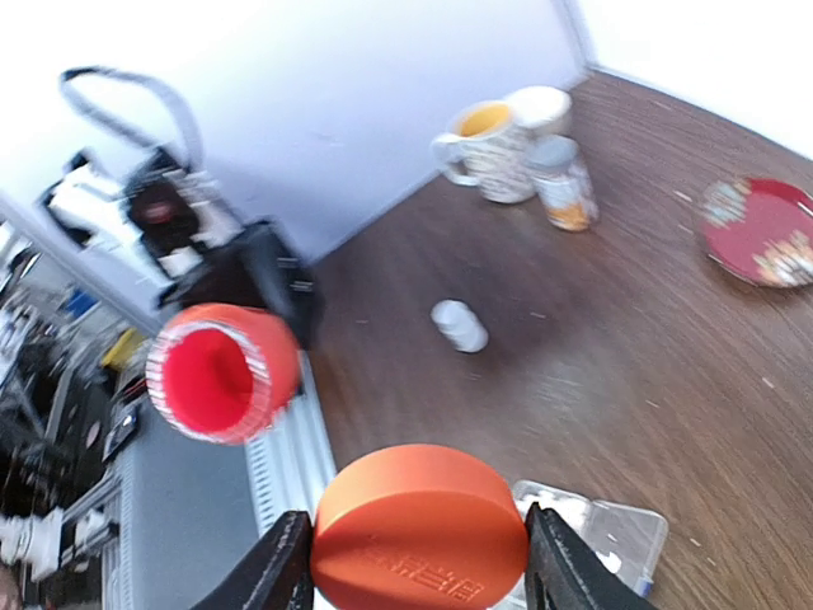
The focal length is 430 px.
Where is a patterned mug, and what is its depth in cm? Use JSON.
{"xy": [484, 140], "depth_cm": 50.1}
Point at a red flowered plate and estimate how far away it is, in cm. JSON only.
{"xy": [755, 219], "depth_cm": 36.4}
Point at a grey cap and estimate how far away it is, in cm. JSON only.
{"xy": [551, 153], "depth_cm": 43.5}
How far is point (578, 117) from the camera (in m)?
0.63
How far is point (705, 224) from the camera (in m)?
0.39
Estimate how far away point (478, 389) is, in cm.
44.1
